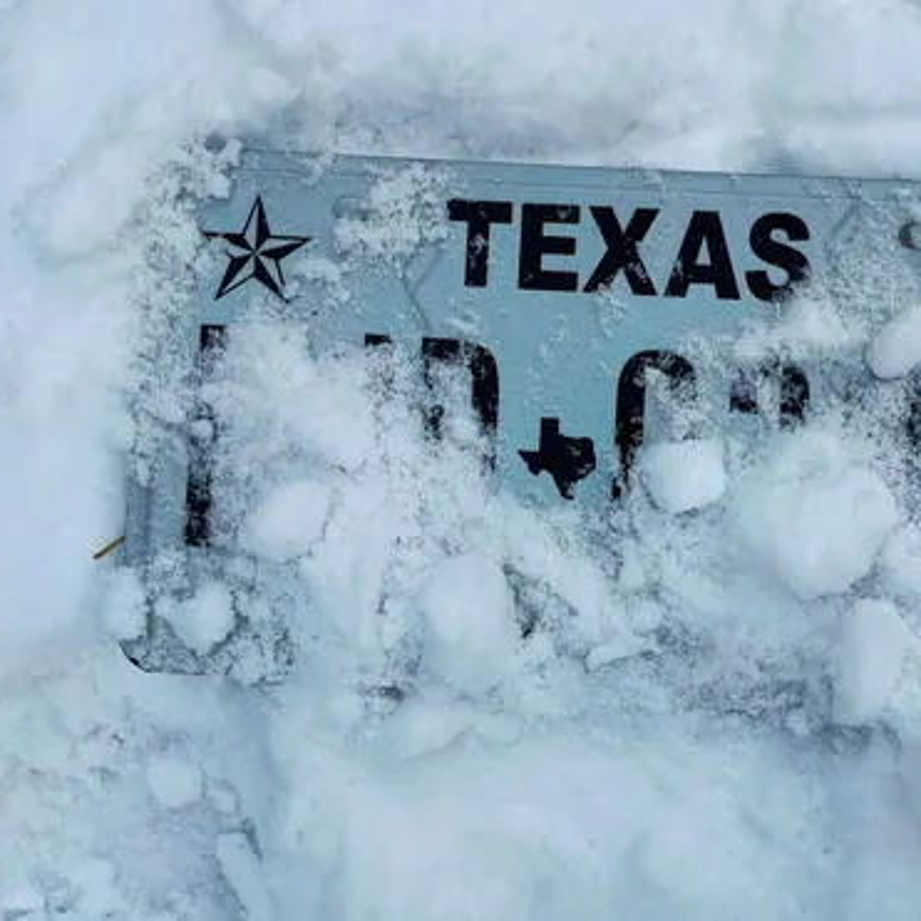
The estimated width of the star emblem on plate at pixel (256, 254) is 3.1 cm.
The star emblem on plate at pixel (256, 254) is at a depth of 59.5 cm.
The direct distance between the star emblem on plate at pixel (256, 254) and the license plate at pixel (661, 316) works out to 13.7 cm.
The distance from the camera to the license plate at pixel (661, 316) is 58.8 cm.
